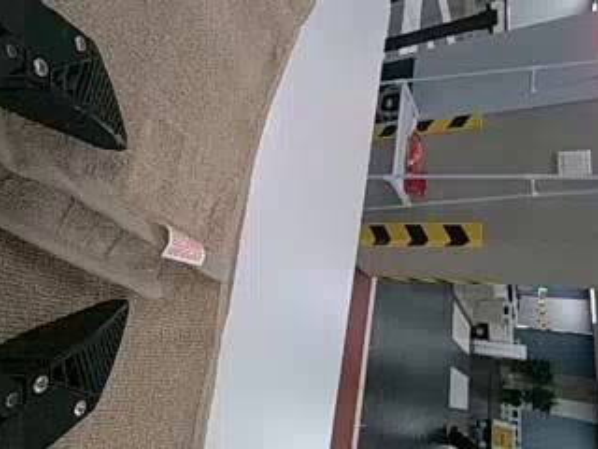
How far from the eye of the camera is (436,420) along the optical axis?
197.66 inches

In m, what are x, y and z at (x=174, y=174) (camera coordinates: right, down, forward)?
(-0.071, -0.028, 0.227)

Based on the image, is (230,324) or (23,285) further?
(230,324)

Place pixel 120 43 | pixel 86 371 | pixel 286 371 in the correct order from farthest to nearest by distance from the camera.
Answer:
pixel 286 371, pixel 120 43, pixel 86 371

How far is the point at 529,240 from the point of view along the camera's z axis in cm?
184.6

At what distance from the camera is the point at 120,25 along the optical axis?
19.6cm

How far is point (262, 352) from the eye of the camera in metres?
0.322

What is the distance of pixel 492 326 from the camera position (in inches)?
321.26

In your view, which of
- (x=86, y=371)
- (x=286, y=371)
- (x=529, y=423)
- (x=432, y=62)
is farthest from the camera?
(x=529, y=423)

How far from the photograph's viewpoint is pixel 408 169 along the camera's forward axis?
196.4 cm

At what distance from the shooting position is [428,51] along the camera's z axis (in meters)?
2.490

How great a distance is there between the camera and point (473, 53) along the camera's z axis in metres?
2.336

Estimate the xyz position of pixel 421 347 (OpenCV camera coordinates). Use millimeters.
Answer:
(1305, 1315, 4427)

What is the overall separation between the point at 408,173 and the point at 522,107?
689mm

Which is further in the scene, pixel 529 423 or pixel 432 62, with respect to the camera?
pixel 529 423

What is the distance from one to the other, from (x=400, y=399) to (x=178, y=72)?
4008 mm

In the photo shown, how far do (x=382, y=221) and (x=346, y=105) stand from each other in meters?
1.732

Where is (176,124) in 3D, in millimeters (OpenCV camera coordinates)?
(-70, -57, 228)

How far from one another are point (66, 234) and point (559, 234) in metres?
2.013

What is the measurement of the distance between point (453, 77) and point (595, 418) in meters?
12.569

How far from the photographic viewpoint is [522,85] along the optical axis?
2110 millimetres

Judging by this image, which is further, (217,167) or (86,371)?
(217,167)

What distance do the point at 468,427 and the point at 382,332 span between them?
208.30 inches
